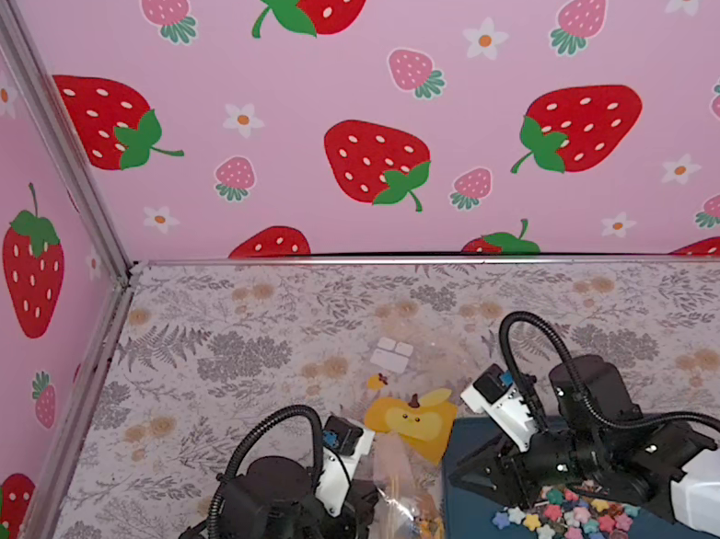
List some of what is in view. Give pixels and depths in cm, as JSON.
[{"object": "white block pieces", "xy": [389, 353], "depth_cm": 106.9}]
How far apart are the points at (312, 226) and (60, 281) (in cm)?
43.2
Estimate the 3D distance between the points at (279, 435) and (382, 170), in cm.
47.6
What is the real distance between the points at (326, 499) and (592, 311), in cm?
69.2
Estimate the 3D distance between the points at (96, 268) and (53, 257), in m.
0.148
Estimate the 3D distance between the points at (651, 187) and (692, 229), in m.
0.132
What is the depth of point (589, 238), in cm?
126.7
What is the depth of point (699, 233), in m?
1.244
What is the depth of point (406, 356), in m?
1.060
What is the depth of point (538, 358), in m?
1.114
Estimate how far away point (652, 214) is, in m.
1.222
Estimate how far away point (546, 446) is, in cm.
71.0
